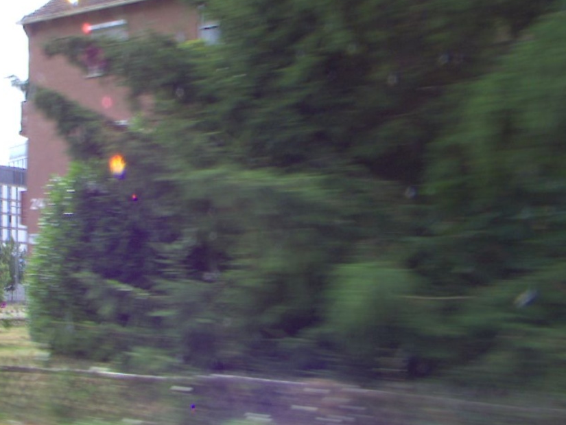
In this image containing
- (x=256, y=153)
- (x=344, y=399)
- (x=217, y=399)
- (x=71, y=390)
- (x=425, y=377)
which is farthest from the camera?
(x=256, y=153)

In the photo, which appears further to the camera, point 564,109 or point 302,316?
point 302,316

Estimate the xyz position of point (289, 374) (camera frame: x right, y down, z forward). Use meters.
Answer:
(0.06, 1.54, 6.66)

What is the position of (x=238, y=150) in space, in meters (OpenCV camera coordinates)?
(-0.50, -0.64, 7.50)

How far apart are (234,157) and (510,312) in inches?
136

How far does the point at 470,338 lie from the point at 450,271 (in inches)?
42.6

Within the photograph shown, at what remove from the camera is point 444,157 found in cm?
784

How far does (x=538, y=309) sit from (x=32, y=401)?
5.23 m

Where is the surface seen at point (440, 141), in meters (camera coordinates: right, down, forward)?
(1.86, -0.79, 8.83)

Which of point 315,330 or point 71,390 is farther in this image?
point 315,330

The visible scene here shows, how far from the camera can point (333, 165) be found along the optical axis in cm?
843

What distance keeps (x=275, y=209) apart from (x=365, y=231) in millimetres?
2235

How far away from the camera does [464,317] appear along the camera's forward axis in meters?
6.99

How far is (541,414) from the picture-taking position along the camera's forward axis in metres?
4.90

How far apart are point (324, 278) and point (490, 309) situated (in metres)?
1.55

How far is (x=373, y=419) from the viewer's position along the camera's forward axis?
6.29 meters

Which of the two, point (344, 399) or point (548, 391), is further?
point (548, 391)

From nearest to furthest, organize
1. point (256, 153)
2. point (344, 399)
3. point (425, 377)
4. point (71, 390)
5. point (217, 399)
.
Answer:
point (344, 399)
point (71, 390)
point (217, 399)
point (425, 377)
point (256, 153)

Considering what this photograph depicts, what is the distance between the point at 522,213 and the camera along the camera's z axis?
757cm

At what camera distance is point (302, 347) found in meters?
6.60

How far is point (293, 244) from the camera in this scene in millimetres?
6106

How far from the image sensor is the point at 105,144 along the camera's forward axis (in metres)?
8.89

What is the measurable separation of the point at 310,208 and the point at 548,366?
2330 mm
